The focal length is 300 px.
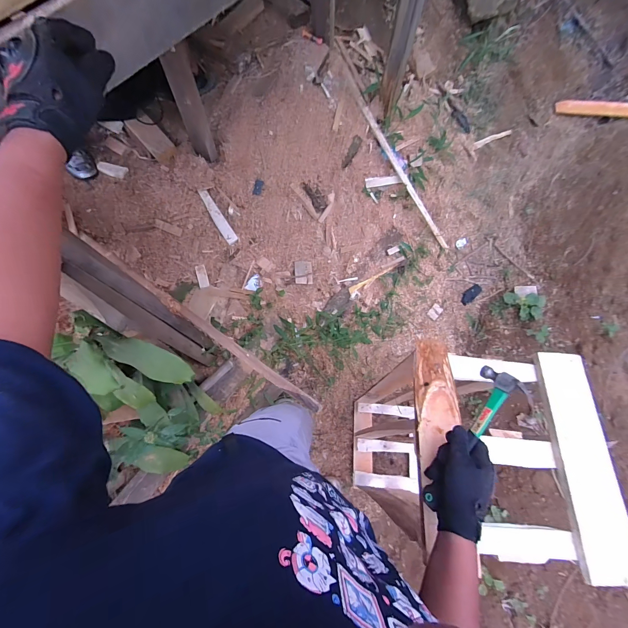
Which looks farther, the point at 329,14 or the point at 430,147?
the point at 430,147

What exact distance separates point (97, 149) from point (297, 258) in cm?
91.8

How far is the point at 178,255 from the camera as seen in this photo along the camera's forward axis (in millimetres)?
1233

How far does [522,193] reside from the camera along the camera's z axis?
71.37 inches

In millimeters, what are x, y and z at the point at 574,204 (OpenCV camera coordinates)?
(1561, -656, 1772)

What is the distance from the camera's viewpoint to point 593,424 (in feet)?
1.848

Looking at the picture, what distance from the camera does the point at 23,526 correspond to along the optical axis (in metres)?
0.155

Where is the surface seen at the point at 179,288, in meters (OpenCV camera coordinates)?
(-0.553, -0.105, 1.219)

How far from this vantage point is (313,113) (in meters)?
1.347

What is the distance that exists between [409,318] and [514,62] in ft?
6.302

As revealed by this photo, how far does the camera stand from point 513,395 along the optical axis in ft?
4.278

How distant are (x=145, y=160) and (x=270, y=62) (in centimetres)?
75.7

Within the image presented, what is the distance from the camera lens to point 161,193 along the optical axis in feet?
3.914

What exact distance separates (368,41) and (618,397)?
2222 millimetres

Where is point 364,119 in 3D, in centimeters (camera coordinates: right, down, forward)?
(25.9, -99.3, 151.0)

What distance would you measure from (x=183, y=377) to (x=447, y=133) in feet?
6.449

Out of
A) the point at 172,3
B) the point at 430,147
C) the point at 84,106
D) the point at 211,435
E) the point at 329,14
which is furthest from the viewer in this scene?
the point at 430,147

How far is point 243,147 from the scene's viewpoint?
1.296m

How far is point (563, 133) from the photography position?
6.497ft

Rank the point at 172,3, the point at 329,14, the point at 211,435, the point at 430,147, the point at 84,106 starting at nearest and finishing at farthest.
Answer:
the point at 84,106, the point at 172,3, the point at 211,435, the point at 329,14, the point at 430,147

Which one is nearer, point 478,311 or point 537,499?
point 537,499

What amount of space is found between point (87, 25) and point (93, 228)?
29.59 inches

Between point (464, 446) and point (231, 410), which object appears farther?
point (231, 410)
